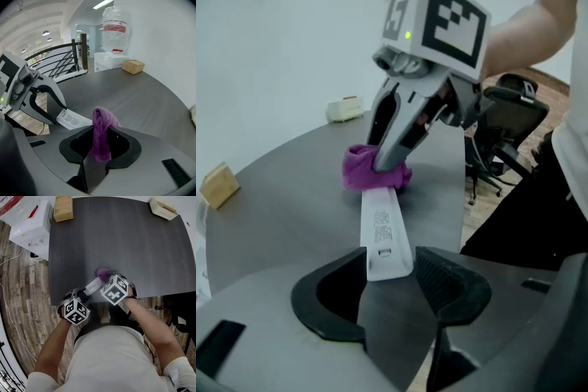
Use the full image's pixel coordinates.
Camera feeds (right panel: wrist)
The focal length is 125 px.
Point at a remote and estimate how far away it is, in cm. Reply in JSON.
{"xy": [379, 224], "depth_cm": 12.3}
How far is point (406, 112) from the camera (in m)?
0.10
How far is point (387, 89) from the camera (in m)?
0.13
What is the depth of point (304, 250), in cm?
12.9
